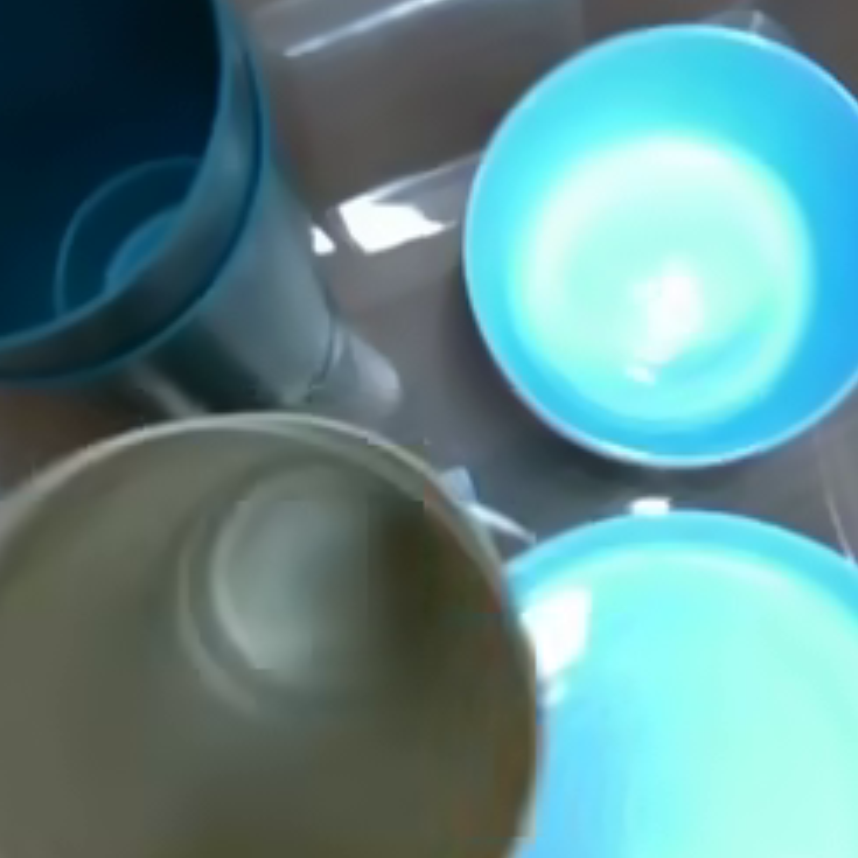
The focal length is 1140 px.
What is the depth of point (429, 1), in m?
0.292
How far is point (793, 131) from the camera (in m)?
0.323
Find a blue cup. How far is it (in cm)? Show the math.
Position in the image: (684, 232)
Endpoints: (688, 26), (688, 464)
Apparent span = 464 - 26 = 438 px
Real span: about 12.2 cm
Distance = focal length * real span / apparent span = 1140 * 12.2 / 438 = 31.8 cm
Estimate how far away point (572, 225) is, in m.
0.332
